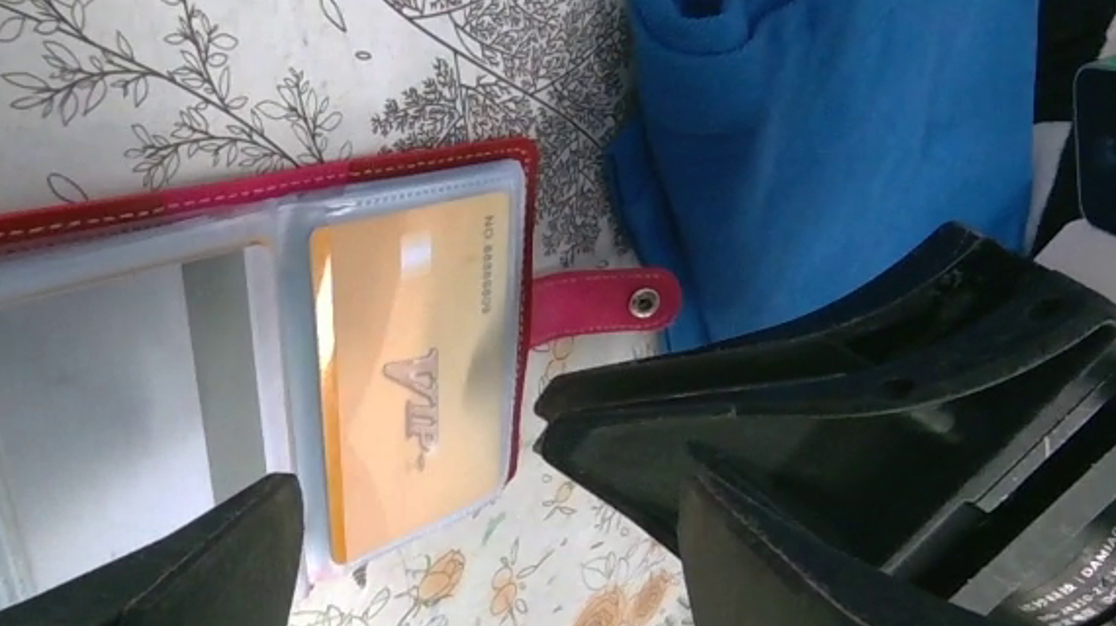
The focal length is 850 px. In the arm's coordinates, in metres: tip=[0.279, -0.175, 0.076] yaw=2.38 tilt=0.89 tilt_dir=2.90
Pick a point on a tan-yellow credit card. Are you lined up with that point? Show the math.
Tan-yellow credit card: at (412, 268)
Going straight down, the gripper lands at: (318, 385)
Offset right in the image ≈ 0.027 m
Offset up in the image ≈ 0.020 m
Image right, in the arm's axes = (cos(yaw), sin(yaw)) = (cos(2.38), sin(2.38)) = (-0.724, 0.690)
Image up, in the arm's axes = (-sin(yaw), cos(yaw)) = (-0.690, -0.724)
Move = offset right × image right + offset up × image up = 0.027 × (-0.724, 0.690) + 0.020 × (-0.690, -0.724) = (-0.033, 0.004) m
Target = tip + move = (0.279, -0.175) + (-0.033, 0.004) = (0.246, -0.171) m
Length of the move = √((-0.033)² + 0.004²) = 0.033 m
Lined up (within 0.02 m)? 0.033 ≥ 0.02, so no
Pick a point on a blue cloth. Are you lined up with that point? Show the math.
Blue cloth: at (827, 135)
Going straight down, the gripper lands at: (318, 385)
Offset right in the image ≈ 0.187 m
Offset up in the image ≈ 0.029 m
Image right, in the arm's axes = (cos(yaw), sin(yaw)) = (cos(2.38), sin(2.38)) = (-0.724, 0.690)
Image up, in the arm's axes = (-sin(yaw), cos(yaw)) = (-0.690, -0.724)
Move = offset right × image right + offset up × image up = 0.187 × (-0.724, 0.690) + 0.029 × (-0.690, -0.724) = (-0.155, 0.108) m
Target = tip + move = (0.279, -0.175) + (-0.155, 0.108) = (0.124, -0.067) m
Length of the move = √((-0.155)² + 0.108²) = 0.189 m
Lined up (within 0.02 m)? 0.189 ≥ 0.02, so no
